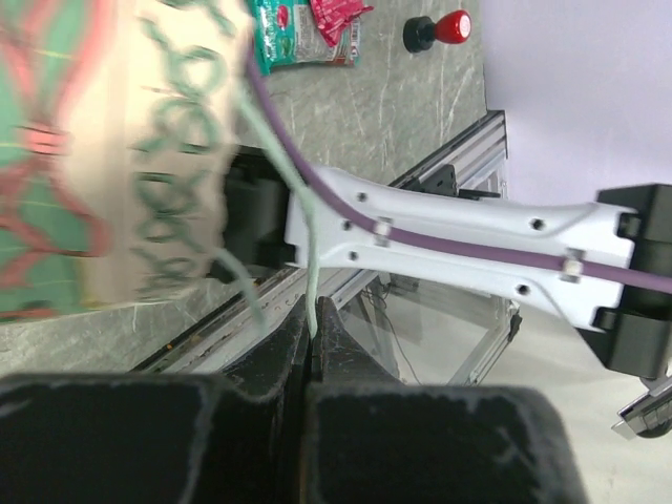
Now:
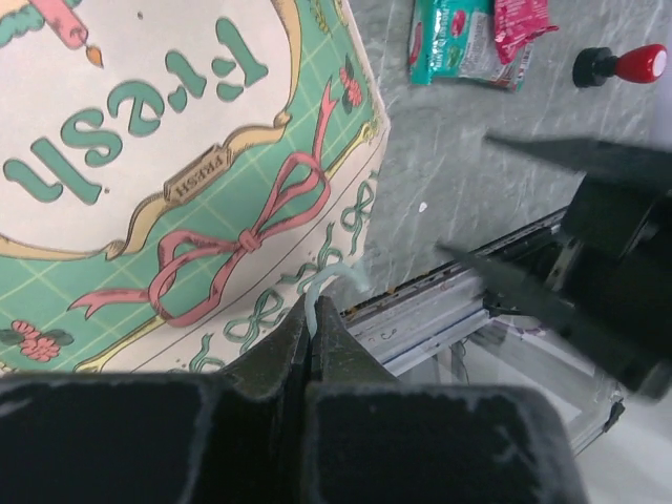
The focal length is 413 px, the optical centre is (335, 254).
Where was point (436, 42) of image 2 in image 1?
[267, 36]
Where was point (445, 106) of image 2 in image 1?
[294, 89]
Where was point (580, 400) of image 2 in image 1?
[486, 321]
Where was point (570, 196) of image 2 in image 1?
[429, 147]
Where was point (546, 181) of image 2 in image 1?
[404, 138]
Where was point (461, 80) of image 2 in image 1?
[301, 64]
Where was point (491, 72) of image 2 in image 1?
[326, 54]
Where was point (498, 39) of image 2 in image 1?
[320, 26]
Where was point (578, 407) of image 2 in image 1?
[485, 327]
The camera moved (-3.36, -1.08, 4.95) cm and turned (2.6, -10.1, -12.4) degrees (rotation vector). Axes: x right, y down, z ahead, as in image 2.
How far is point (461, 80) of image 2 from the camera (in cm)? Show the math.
In image 1: (301, 64)
Lens distortion: small
Corrected for the turn = (301, 64) rotated by (-2.6, 10.1, 12.4) degrees = (413, 89)
Parallax in x = 413 − 461 = -48 px
Pixels from centre = 413 − 335 = 78 px
Depth = (focal length × move right − pixels from centre × move ahead) / parallax = (413 × (-3.36) − 78 × 4.95) / (-48) = (-1387.68 − 386.1) / (-48) = -1773.78 / (-48) = 37.0 cm
